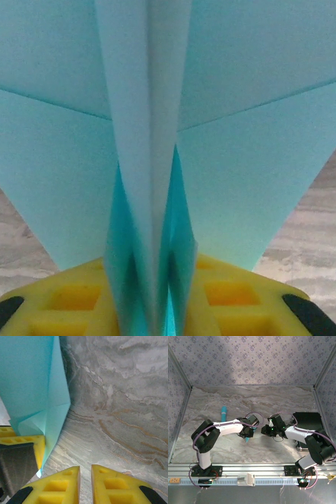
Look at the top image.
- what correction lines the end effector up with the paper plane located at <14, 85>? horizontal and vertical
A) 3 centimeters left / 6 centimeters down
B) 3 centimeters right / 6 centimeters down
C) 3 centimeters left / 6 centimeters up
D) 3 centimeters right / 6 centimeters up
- C
